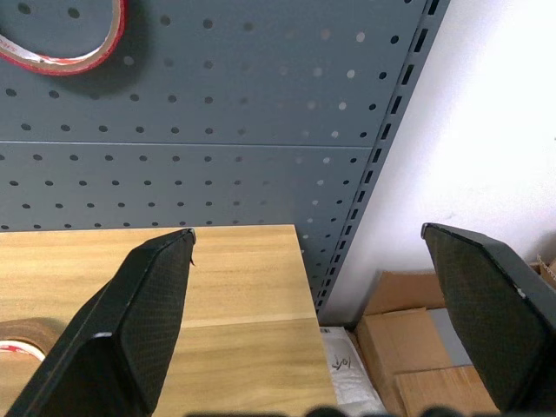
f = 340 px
For this image, determine the depth of point <333, 186>. Use centimetres. Digits only. Answer: 33.8
Find the distance between point <21, 155> and the camera. Use centimetres. Digits only. Answer: 25.6
Tell me if point <143, 222> is farther away than point <101, 29>. (yes/no) Answer: Yes
i need the depth for point <218, 68>
Use centimetres. Digits only. Answer: 22.6
Between point <21, 155> and point <88, 234>, how far is it (centimetres)? Digits only. Answer: 9.5
Along the viewing direction, how far away is point <228, 161> (centimetres)? Digits only. Answer: 28.9
Distance of point <88, 234> from the lens (centimetres)? Digits only. Answer: 32.5
what's the real distance point <143, 222> to point <218, 68>
Use centimetres. Digits only. Answer: 17.4
